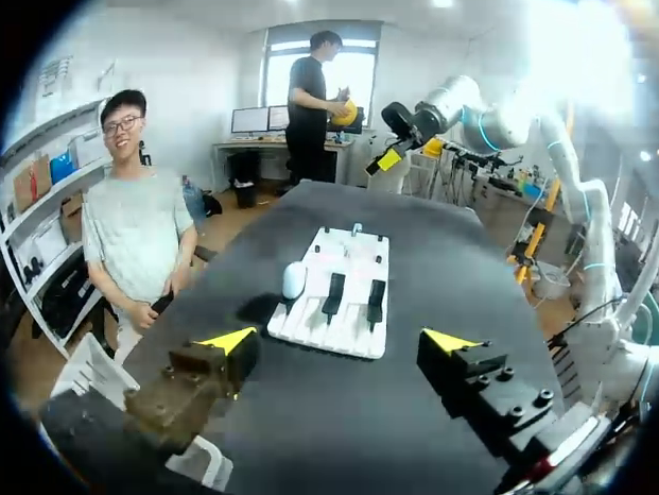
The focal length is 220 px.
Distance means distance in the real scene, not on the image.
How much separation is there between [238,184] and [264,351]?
2.344 meters

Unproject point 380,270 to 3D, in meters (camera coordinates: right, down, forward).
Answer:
(0.092, 0.041, 0.397)

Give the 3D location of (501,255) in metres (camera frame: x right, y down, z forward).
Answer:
(0.468, 0.020, 0.478)

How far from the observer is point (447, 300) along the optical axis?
1.124 ft

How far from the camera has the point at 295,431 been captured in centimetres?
17.2

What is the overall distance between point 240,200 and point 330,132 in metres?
1.298

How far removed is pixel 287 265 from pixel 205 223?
2053 mm

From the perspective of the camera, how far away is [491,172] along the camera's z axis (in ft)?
4.914

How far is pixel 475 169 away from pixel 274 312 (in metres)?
1.974

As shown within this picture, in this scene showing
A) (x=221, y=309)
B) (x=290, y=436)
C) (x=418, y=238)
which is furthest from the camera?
(x=418, y=238)

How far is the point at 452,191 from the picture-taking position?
2.270 m

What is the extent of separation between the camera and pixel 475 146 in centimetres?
40.1

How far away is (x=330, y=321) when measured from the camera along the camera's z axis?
0.294 m

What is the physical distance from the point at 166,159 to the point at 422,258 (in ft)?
8.409

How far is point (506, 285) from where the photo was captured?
373mm

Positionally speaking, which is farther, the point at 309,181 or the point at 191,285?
the point at 309,181

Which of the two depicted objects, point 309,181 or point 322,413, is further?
point 309,181

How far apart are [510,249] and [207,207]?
2953 mm

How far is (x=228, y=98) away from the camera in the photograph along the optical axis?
2.309 m

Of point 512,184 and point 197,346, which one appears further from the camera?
point 512,184

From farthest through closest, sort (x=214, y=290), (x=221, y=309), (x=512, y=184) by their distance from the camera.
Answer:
(x=512, y=184), (x=214, y=290), (x=221, y=309)

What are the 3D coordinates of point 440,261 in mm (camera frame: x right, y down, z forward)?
(239, 30, 438)

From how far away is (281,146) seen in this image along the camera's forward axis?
216.0cm
